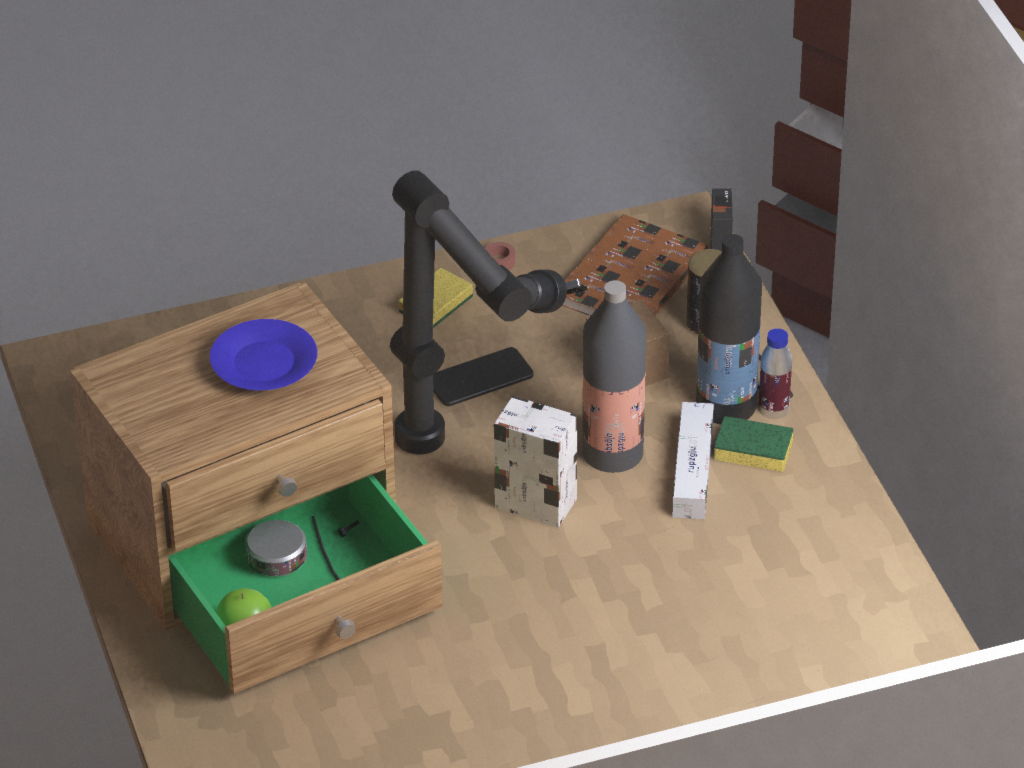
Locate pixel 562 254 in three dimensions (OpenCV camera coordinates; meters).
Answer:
(0.077, -0.198, 5.714)

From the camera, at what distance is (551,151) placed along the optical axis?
290.60 inches

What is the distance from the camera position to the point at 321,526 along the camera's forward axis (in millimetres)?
5252

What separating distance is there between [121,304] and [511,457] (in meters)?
1.987

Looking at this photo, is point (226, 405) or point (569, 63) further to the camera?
point (569, 63)

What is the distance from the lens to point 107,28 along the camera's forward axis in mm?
7694

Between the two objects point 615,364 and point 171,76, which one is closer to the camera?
point 615,364

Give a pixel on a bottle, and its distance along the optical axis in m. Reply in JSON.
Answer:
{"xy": [775, 376], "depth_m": 5.378}

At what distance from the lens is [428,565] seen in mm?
5067

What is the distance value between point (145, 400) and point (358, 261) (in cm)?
211.3

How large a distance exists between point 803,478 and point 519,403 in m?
0.436

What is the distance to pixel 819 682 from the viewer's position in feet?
16.549

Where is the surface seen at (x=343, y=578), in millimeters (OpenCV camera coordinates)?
(-226, 260, 5008)

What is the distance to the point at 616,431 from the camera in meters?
5.299

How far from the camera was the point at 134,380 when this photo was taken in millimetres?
5078

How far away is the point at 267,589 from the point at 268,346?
337mm

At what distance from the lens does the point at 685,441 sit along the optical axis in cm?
534.1

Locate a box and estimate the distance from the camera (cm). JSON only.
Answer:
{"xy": [693, 460], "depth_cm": 531.1}
